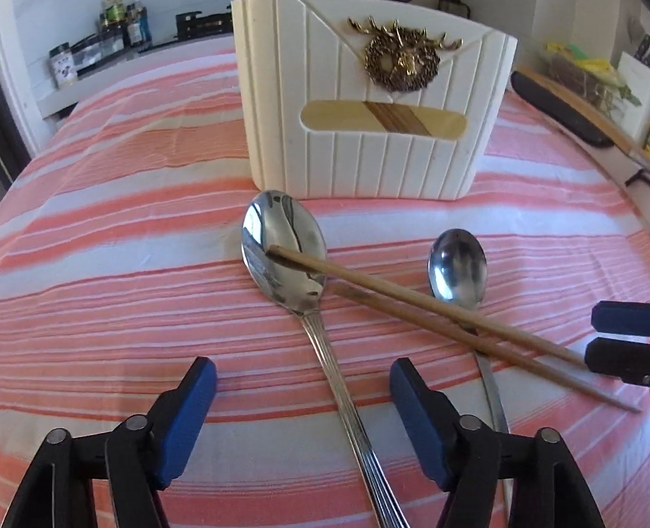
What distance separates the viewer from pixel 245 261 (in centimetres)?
14.5

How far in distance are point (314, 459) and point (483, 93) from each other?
200mm

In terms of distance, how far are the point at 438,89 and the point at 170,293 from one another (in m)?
0.179

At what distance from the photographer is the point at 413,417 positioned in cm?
8.8

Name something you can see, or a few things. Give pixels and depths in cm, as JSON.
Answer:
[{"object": "large steel spoon", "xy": [294, 286], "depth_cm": 13.9}, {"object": "white ribbed utensil holder", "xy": [371, 109], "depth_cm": 14.4}, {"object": "smaller spoon", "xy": [456, 267], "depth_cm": 13.9}]

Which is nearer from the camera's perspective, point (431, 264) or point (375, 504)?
point (375, 504)

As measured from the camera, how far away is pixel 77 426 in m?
0.088

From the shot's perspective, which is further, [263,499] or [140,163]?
[140,163]

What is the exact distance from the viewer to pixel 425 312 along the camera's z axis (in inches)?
5.45

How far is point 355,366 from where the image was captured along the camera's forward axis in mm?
122

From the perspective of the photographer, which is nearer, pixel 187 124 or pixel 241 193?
pixel 241 193

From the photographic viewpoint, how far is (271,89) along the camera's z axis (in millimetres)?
132

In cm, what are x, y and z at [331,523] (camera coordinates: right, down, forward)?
(0.5, 9.5, 7.9)

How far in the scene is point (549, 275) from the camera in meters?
0.162

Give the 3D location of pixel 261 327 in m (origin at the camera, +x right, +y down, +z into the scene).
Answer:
(-0.029, 0.029, 0.131)

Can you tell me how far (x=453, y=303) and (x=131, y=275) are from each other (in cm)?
17.4

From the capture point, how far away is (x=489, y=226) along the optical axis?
185 mm

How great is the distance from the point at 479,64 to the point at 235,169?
181 mm
